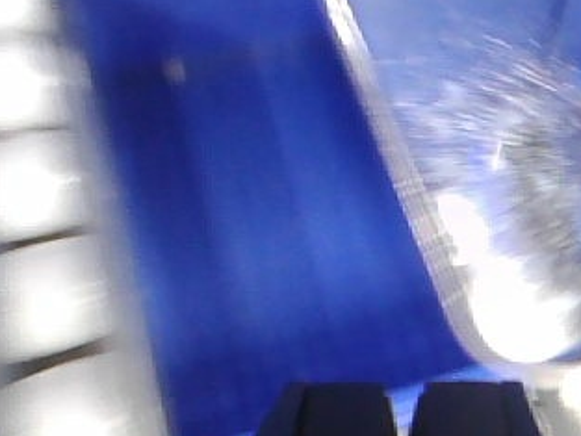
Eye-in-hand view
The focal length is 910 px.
The spot at (x=340, y=154) lies at roughly 33in from the camera.
Seen from the camera, the spot at (x=353, y=225) lies at a depth of 32in.
The photo places the spot at (x=281, y=115) at a depth of 34in.
The z-distance from the camera to the spot at (x=164, y=45) is 34in.
Relative to the camera, the spot at (x=223, y=229) sits at a depth of 33in.
A straight line from the spot at (x=353, y=225) to the spot at (x=205, y=282) would be 6in long.
